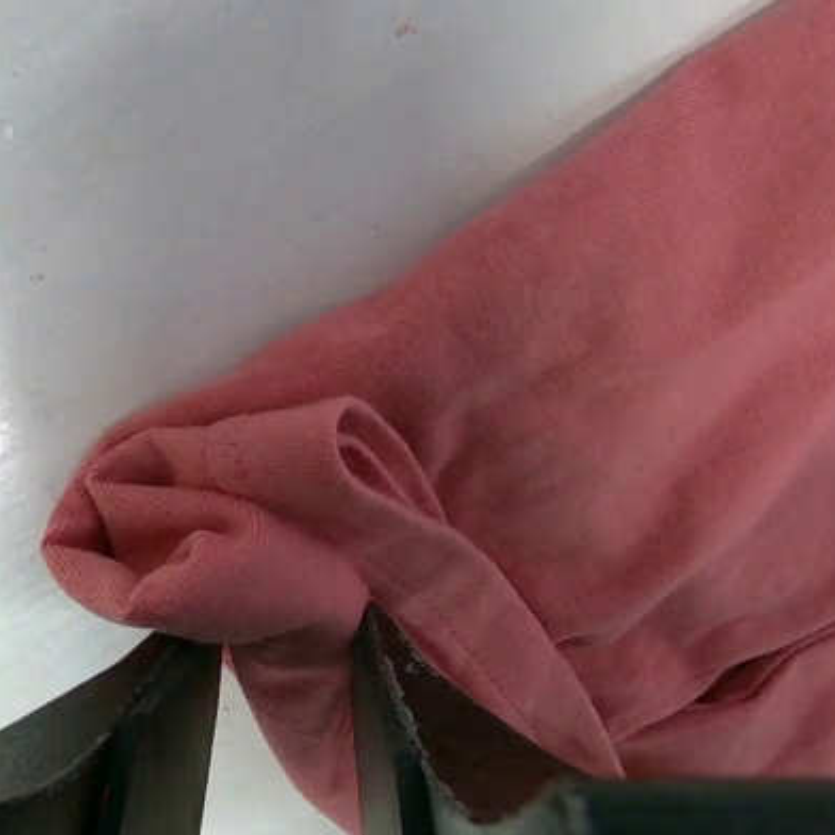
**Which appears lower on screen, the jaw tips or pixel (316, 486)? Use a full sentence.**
The jaw tips are lower in the photo.

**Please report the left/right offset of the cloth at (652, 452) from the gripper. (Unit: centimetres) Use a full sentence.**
With respect to the gripper tips, the lateral displacement of the cloth at (652, 452) is 6.3 centimetres right.

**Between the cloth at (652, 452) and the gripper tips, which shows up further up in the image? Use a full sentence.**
In the image, the cloth at (652, 452) appears further up.

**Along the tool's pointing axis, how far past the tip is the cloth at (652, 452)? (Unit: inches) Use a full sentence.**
The forward offset of the cloth at (652, 452) from the gripper's fingertips along the approach axis is 0.7 inches.

